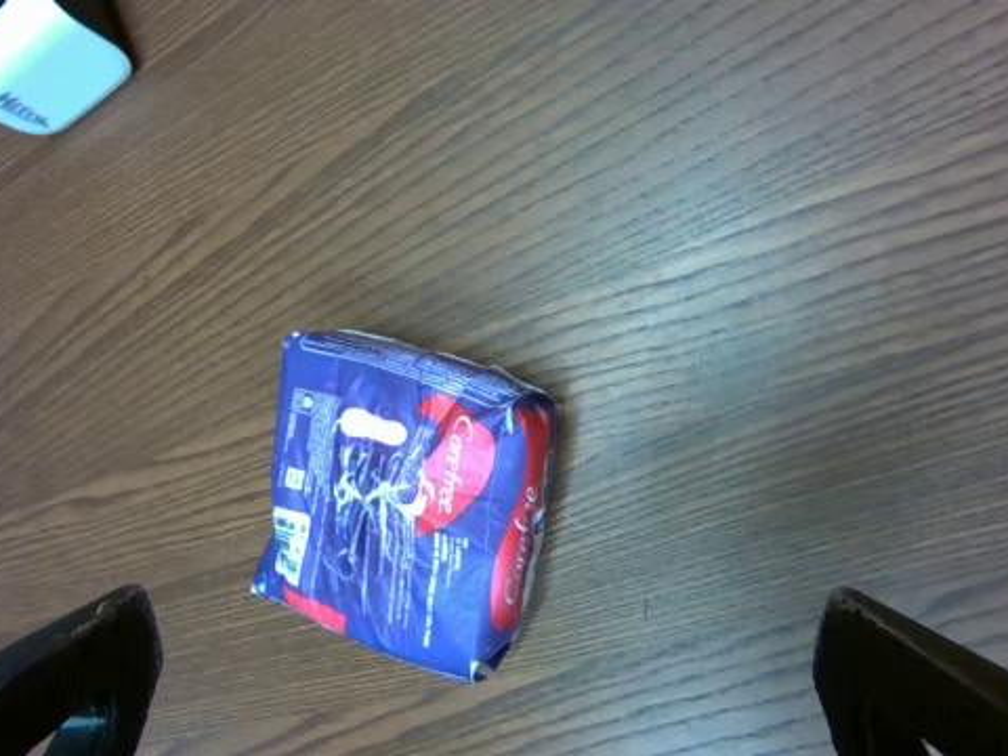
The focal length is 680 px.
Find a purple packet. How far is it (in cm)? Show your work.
Pixel: (412, 429)
Opposite edges: (363, 641), (435, 354)
Span in pixels = sqrt((435 - 363)^2 + (641 - 354)^2) = 296 px
Actual span ≈ 12.5 cm
Distance = focal length * actual span / span in pixels = 680 * 12.5 / 296 = 28.7 cm
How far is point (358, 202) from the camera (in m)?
0.350
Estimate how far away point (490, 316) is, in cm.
32.7
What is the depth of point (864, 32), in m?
0.269
